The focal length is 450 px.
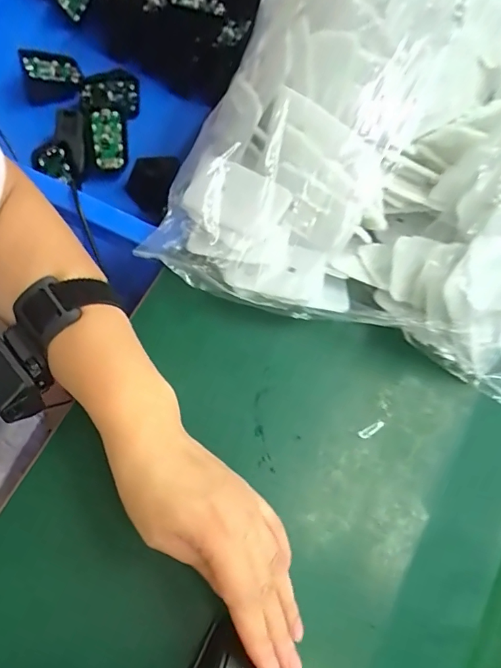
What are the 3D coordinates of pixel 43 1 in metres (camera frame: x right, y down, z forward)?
(-0.257, -0.385, 0.610)

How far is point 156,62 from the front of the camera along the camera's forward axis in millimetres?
605

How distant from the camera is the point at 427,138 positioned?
14.85 inches

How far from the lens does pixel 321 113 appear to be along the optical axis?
1.132 ft

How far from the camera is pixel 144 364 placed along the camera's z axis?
0.869 feet

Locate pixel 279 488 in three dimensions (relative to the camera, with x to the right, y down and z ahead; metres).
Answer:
(0.019, 0.106, 0.293)

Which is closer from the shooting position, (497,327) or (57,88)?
(497,327)

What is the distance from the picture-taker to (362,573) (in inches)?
11.00

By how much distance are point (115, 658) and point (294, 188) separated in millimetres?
329

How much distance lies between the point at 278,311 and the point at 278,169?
0.092 metres

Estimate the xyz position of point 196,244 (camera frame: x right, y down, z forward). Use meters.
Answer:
(-0.041, -0.056, 0.329)

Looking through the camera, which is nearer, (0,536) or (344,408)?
(0,536)

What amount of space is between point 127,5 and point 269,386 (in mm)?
503

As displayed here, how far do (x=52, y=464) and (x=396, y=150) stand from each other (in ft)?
1.051

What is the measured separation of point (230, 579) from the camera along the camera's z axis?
0.208m

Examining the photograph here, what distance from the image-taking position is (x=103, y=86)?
0.548m

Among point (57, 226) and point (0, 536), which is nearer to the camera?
point (0, 536)

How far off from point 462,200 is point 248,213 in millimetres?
140

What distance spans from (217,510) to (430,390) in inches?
7.68

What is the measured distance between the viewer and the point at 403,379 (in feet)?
1.128

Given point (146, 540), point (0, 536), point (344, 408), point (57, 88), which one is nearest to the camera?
point (146, 540)

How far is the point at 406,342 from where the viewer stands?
1.136 ft

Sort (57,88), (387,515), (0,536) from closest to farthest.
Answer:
(0,536), (387,515), (57,88)
